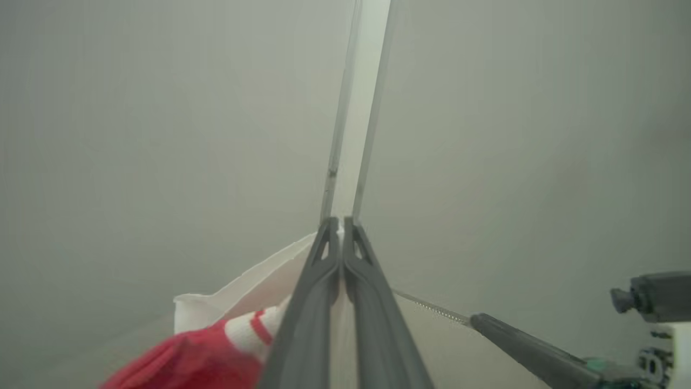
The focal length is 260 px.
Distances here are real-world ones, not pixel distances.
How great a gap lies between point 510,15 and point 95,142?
37.79 inches

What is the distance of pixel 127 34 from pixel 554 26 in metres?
0.92

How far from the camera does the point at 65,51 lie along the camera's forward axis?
0.37 metres

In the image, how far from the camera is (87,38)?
387mm

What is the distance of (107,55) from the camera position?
41.4 centimetres

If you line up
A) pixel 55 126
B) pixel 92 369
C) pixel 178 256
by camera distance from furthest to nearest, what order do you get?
pixel 178 256 → pixel 55 126 → pixel 92 369

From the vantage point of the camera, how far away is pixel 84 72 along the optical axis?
39.6 cm

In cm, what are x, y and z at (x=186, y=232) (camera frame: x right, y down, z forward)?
(-37.8, 6.4, 62.7)

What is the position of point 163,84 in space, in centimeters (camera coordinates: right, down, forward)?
(-35.0, -23.4, 49.9)

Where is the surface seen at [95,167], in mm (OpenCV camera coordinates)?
(-434, -66, 446)

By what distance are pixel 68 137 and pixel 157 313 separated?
1.400 ft

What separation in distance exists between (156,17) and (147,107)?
0.524 ft

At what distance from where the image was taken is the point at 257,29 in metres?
0.60

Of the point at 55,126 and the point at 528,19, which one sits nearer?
the point at 55,126

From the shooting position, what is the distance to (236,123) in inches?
24.14

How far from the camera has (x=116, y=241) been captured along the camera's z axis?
19.96 inches

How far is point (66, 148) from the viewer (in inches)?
15.89

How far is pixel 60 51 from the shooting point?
365mm

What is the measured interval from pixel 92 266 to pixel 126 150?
8.98 inches

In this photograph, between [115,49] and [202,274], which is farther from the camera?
[202,274]

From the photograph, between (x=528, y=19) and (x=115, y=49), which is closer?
(x=115, y=49)

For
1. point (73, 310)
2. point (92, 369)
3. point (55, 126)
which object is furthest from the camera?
point (73, 310)

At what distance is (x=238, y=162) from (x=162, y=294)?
36.1 centimetres
